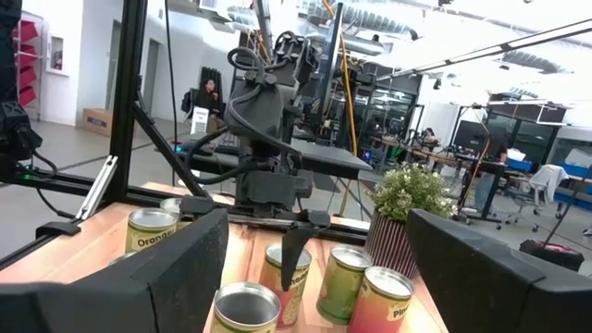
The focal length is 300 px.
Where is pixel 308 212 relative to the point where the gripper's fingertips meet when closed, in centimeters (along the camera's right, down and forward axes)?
(0.7, 3.6, 26.4)

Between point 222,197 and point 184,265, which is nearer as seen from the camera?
point 184,265

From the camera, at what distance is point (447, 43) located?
15.688 feet

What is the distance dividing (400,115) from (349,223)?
15.982ft

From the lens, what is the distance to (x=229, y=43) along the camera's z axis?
492.4 cm

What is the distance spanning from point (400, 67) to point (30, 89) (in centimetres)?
595.5

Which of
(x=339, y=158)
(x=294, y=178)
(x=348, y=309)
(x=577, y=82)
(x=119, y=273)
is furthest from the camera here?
(x=577, y=82)

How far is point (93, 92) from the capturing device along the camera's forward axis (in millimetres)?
4900

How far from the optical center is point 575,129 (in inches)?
190.32

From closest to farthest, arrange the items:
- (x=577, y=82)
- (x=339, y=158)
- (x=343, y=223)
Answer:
(x=343, y=223) < (x=339, y=158) < (x=577, y=82)

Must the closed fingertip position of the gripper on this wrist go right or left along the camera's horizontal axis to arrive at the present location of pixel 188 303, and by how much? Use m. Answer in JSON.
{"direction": "left", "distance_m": 0.037}

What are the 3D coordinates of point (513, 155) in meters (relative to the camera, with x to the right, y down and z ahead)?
(3.474, -0.194, 4.675)

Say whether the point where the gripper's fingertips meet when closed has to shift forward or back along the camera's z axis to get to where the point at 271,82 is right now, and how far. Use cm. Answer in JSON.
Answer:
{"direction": "forward", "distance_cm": 21.5}

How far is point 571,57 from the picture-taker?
456.0 centimetres

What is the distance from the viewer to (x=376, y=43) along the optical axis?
5053mm

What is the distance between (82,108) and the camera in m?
4.774

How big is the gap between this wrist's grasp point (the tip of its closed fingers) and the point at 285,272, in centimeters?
27.6

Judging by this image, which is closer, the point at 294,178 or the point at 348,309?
the point at 294,178

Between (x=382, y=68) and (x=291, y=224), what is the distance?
5.434m

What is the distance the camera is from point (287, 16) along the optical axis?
4.452 meters

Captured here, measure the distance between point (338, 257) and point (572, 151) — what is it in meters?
6.251

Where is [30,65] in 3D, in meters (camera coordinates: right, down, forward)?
(-3.975, -1.556, 4.472)

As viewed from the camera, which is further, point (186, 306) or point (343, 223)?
point (343, 223)

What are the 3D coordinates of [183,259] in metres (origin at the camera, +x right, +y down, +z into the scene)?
(-0.026, 0.022, 0.070)

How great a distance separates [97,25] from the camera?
4.674 metres

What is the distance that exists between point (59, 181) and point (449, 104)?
563.4 cm

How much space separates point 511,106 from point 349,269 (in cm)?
588.1
